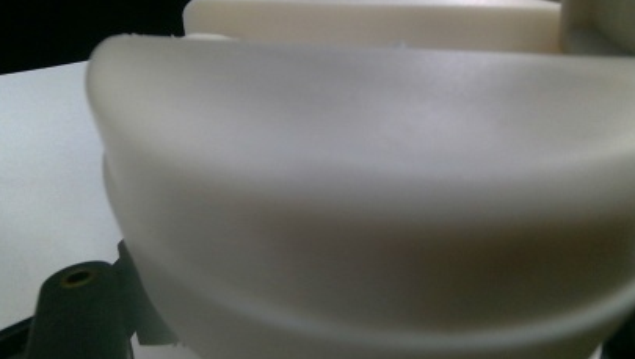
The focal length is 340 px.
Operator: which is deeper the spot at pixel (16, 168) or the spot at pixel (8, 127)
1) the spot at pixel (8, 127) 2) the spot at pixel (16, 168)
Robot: 1)
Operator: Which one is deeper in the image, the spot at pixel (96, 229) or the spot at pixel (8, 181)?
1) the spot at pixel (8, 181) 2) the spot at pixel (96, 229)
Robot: 1)
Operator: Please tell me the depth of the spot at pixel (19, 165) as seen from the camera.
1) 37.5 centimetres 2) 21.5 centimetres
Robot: 2)
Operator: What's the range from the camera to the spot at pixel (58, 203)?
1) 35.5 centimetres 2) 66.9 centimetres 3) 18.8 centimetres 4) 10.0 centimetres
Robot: 3)
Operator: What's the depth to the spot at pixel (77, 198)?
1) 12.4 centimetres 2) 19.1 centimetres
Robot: 2)
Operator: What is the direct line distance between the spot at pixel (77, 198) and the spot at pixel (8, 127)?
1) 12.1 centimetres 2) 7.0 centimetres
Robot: 1)
